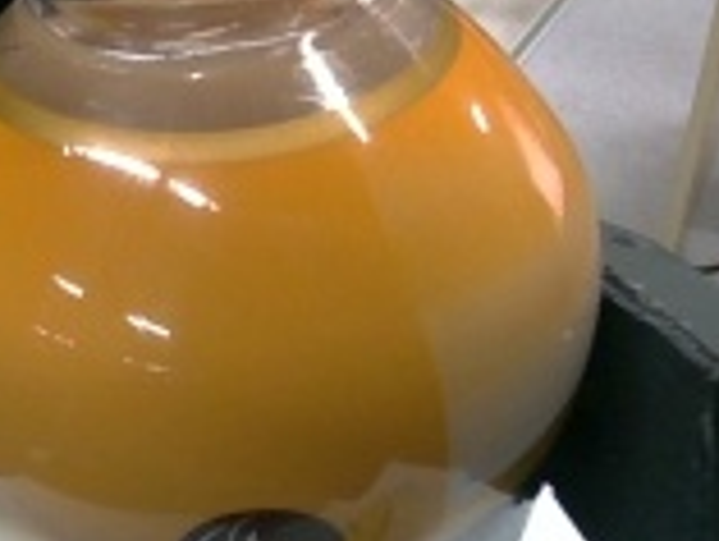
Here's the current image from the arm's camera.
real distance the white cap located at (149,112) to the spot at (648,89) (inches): Not in this picture.
measured depth of the spot at (313,25) (inches): 2.7
bottle position in the image: (231,323)
Distance (the spot at (519,364), the spot at (153,194)) (inches): 1.1
